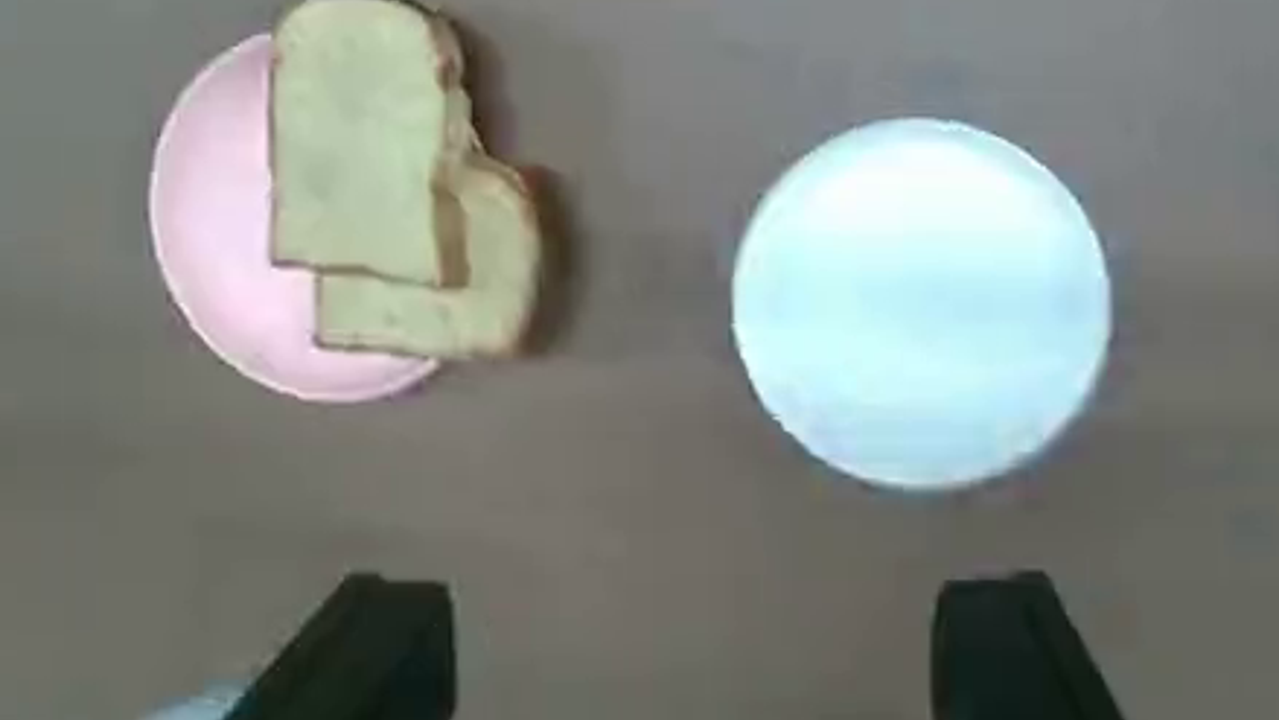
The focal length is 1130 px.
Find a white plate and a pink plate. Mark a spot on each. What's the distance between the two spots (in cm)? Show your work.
White plate: pixel (922, 301), depth ≈ 57.5 cm
Pink plate: pixel (249, 304), depth ≈ 62.5 cm
Offset across the image ≈ 36.7 cm
Depth offset = 62.5 − 57.5 = 5.0 cm
Distance = √(offset across the image² + depth offset²) = √(36.7² + 5.0²) = 37.0 cm
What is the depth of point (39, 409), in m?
0.669
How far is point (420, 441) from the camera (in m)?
0.631
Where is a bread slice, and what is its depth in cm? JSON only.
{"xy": [371, 112], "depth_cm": 55.9}
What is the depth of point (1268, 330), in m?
0.556
